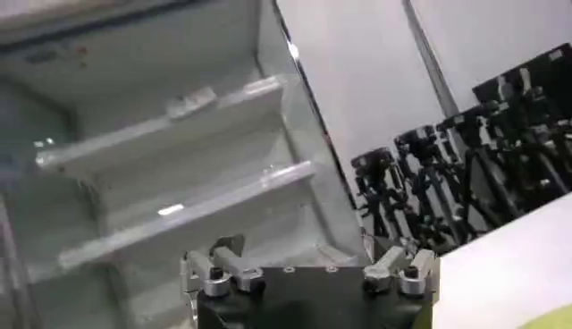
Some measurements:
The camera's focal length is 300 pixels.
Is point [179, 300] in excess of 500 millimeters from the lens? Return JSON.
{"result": true}
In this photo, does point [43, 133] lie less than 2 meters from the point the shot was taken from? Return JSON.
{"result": true}
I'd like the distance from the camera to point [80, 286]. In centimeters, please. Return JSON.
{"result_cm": 101.3}
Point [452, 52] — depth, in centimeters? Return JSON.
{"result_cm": 190.1}
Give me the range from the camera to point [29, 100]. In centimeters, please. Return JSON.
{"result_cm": 110.1}
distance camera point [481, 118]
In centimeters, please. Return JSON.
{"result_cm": 135.1}
